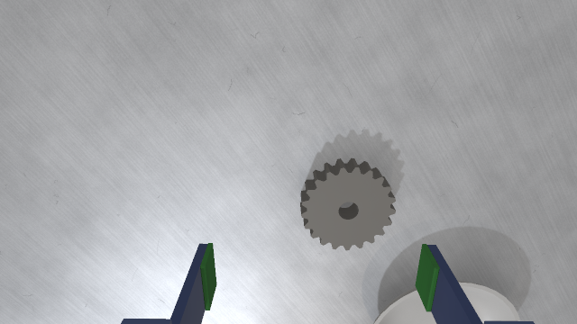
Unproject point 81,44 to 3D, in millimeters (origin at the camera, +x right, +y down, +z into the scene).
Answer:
(-114, -65, 206)

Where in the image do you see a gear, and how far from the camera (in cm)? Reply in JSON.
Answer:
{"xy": [352, 217], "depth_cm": 23.6}

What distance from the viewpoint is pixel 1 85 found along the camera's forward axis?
0.214 m

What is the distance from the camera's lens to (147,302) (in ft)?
0.906

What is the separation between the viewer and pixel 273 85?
8.56 inches

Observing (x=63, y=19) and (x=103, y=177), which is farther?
(x=103, y=177)

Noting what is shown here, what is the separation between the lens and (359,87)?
0.219m

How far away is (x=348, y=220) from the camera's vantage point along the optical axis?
23.6 centimetres

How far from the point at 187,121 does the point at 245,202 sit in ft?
0.212

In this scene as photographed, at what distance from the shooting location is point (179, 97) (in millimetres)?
219

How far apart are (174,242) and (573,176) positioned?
0.883 ft

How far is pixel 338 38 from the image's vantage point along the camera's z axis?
8.19 inches

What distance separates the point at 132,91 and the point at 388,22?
0.150m

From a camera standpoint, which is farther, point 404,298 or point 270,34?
point 404,298

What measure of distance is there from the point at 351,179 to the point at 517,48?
12.0cm

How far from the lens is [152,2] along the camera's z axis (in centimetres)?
19.9

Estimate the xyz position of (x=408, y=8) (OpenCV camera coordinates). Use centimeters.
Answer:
(6.5, -8.4, 20.3)

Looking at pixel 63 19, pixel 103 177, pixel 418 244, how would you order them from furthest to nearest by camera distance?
pixel 418 244, pixel 103 177, pixel 63 19
